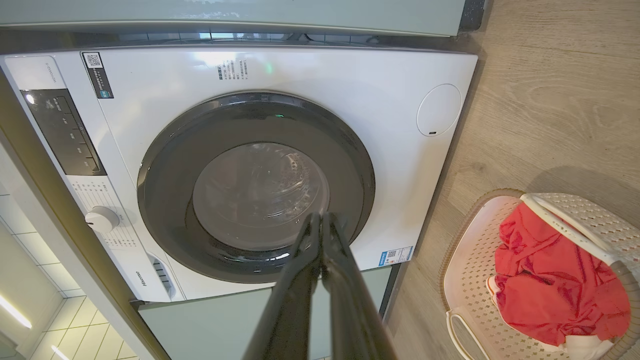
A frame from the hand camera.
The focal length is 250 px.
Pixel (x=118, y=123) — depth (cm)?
It's roughly 42.5 centimeters from the lens.
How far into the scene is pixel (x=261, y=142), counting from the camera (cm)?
Around 47.6 centimeters.
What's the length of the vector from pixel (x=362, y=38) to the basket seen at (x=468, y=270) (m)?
Looks like 0.499 meters.
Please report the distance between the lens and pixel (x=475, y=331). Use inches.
Maybe 17.5 inches.
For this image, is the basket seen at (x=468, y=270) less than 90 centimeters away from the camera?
yep
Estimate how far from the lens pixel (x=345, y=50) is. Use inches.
17.4 inches.
